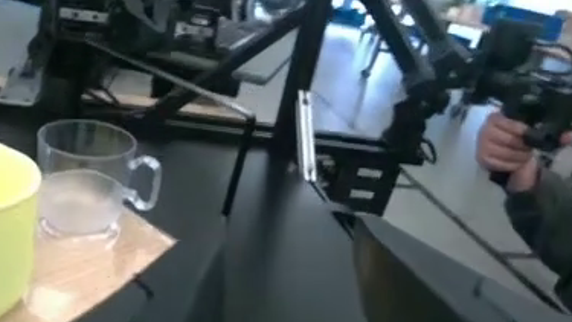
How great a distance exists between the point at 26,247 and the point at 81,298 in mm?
60

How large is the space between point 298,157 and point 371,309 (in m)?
0.68

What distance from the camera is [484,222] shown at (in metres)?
2.90

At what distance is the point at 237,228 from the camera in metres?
0.55

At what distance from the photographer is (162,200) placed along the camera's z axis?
56.0 centimetres

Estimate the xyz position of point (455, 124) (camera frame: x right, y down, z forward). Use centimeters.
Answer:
(160.4, -35.1, 485.0)

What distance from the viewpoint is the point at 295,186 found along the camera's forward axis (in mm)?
692

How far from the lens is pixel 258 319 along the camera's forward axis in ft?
1.38

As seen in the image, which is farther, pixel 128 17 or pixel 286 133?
pixel 286 133

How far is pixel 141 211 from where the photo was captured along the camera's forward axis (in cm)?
52.6

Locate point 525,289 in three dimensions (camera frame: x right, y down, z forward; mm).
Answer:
(1083, 583, 2335)

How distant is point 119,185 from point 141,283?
31.6cm

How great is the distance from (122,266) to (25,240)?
98 millimetres

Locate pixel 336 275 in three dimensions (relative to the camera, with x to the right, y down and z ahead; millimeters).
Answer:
(50, 118, 515)

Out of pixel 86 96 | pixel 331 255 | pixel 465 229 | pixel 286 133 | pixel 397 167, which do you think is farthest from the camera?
pixel 465 229

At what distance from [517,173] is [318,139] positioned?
0.34 meters

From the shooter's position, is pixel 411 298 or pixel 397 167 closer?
pixel 411 298

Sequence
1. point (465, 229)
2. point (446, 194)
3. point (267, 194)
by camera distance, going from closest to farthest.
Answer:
point (267, 194) → point (465, 229) → point (446, 194)

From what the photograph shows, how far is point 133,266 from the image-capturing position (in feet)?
1.23

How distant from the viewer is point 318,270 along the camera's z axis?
1.692 feet

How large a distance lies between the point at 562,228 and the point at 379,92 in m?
3.85

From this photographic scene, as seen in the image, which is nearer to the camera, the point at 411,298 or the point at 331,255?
the point at 411,298

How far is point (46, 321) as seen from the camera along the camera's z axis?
0.994 feet
